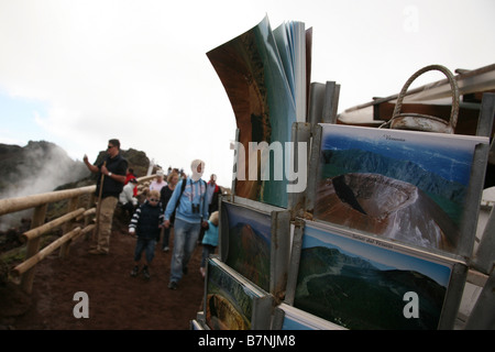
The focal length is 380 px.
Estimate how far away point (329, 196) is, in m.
1.886
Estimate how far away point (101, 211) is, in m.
5.540
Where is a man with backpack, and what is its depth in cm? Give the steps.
Pixel: (186, 219)
Endpoints: (174, 288), (197, 160)
Apparent size = √((197 − 174)² + (288 − 160)²) = 130 px
Actual size ≈ 170.3 cm
Depth = focal length × actual size / apparent size = 380 × 170.3 / 130 = 497.8 cm
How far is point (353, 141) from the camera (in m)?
1.845
